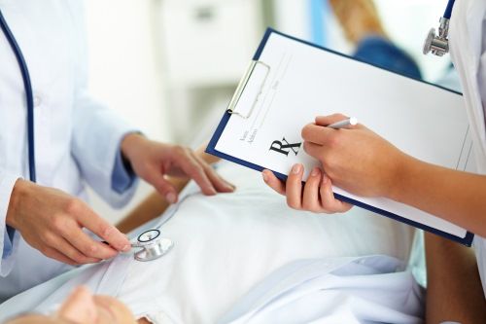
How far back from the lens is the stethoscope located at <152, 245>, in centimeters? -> The camera is 102.9 cm from the stethoscope located at <152, 245>.
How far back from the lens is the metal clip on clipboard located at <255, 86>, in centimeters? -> The camera is 109.4 cm from the metal clip on clipboard located at <255, 86>.
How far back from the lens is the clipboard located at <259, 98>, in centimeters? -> The camera is 108.5 cm from the clipboard located at <259, 98>.
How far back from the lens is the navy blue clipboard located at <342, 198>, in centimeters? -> The camera is 100.3 cm from the navy blue clipboard located at <342, 198>.
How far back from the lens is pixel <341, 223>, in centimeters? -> The camera is 111.7 cm from pixel <341, 223>.
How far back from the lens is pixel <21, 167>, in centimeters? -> The camera is 117.1 cm from pixel <21, 167>.
